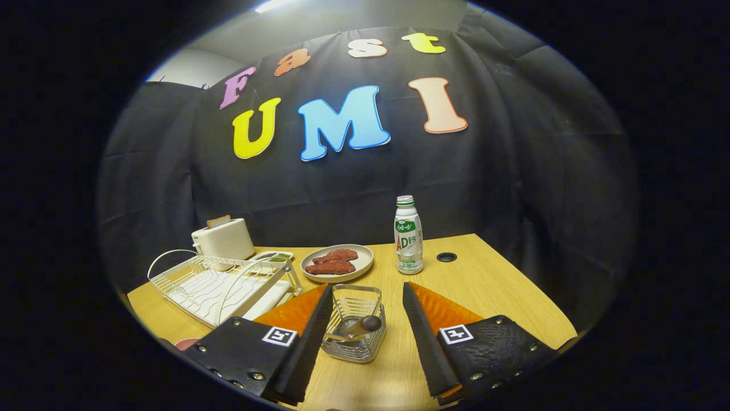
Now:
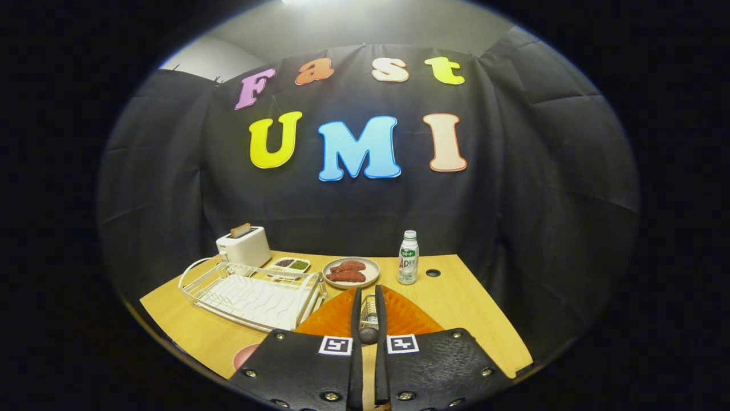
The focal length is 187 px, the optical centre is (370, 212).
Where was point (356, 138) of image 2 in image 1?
[337, 111]
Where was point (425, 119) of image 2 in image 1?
[411, 84]
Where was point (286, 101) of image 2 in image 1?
[266, 92]
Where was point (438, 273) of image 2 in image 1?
[453, 257]
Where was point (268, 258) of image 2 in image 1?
[251, 254]
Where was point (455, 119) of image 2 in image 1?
[443, 81]
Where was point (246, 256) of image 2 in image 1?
[220, 248]
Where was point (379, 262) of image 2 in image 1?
[375, 249]
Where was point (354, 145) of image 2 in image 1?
[335, 119]
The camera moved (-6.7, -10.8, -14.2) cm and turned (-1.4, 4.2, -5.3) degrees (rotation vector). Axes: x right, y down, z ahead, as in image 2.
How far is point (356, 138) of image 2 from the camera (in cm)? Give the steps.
Match in image 1: (337, 111)
Lens distortion: too large to triangulate
Estimated depth: about 71.9 cm
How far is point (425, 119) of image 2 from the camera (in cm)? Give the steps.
Match in image 1: (411, 84)
Lens distortion: too large to triangulate
Estimated depth: about 67.8 cm
